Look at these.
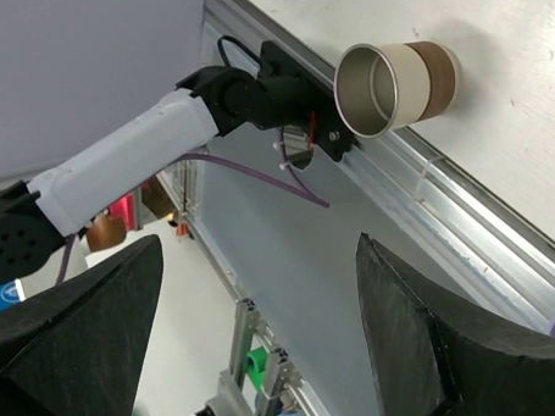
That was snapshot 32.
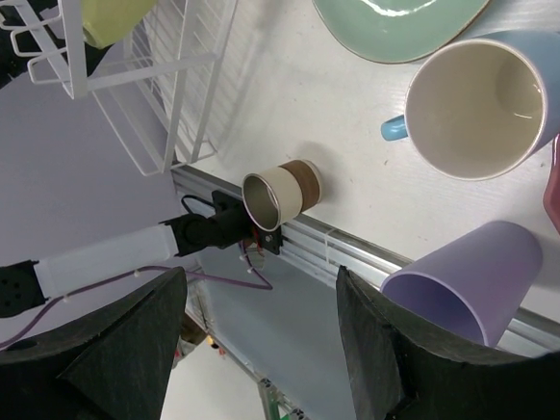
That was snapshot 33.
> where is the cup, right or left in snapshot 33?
right
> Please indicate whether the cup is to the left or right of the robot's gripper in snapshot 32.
right
